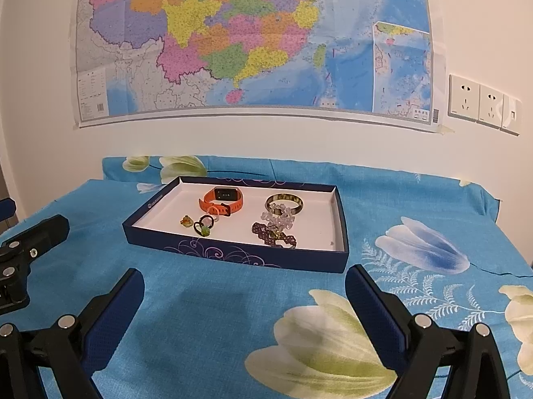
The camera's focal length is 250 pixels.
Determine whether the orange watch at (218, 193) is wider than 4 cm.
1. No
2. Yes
2
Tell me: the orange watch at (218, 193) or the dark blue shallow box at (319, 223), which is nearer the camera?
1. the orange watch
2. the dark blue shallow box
2
